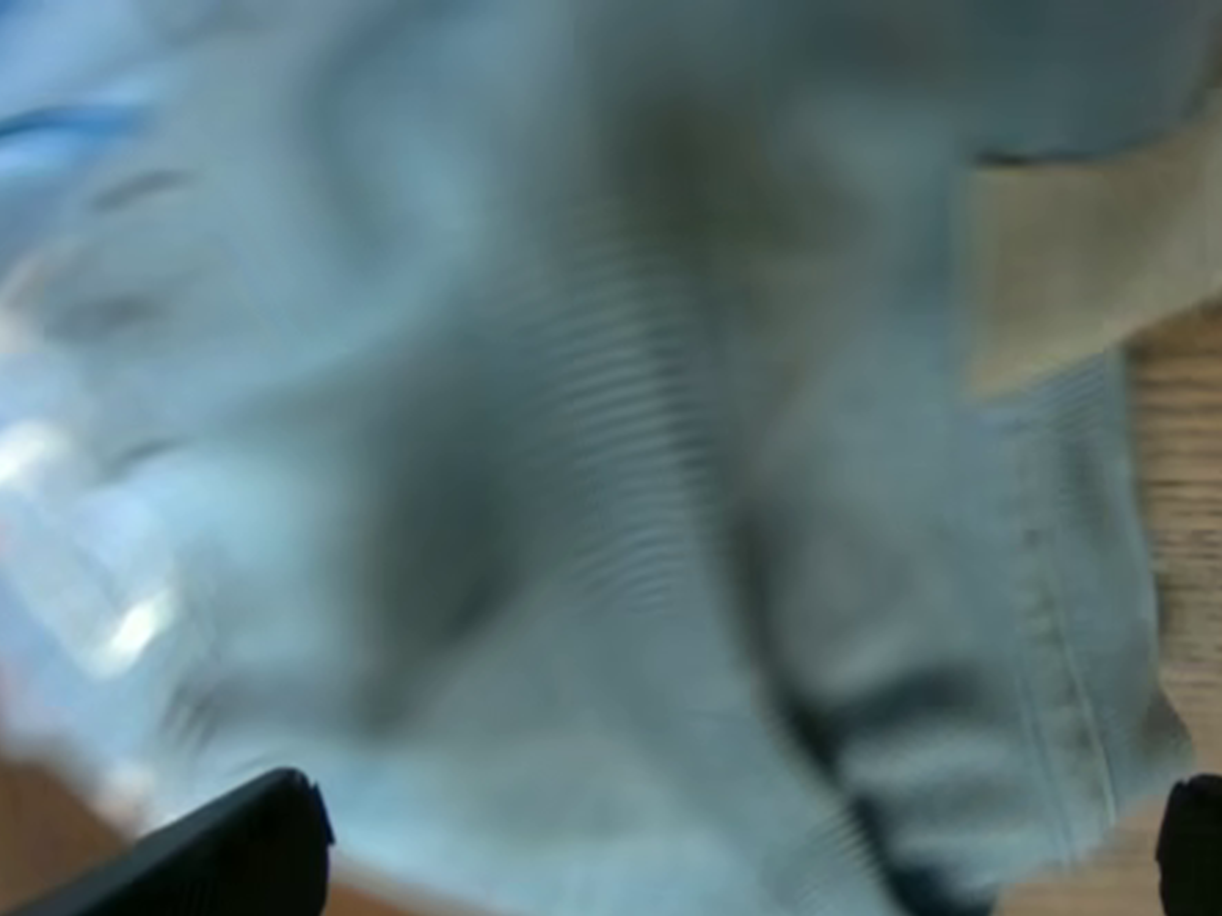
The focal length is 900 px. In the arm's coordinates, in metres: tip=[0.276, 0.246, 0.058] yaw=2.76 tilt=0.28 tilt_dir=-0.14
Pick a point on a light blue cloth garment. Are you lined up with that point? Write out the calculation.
Light blue cloth garment: pixel (605, 451)
Where the gripper would land: (846, 527)
Error right in the picture ≈ -0.042 m
Error up in the picture ≈ 0.009 m
Picture right, in the arm's axes = (cos(yaw), sin(yaw)) = (cos(2.76), sin(2.76)) = (-0.928, 0.372)
Picture up, in the arm's axes = (-sin(yaw), cos(yaw)) = (-0.372, -0.928)
Move = error right · picture right + error up · picture up = -0.042 · (-0.928, 0.372) + 0.009 · (-0.372, -0.928) = (0.036, -0.024) m
Goal = tip + move = (0.276, 0.246) + (0.036, -0.024) = (0.312, 0.222) m
Distance to move = √(0.036² + (-0.024)²) = 0.043 m
Lined up (within 0.02 m)? 0.043 ≥ 0.02, so no
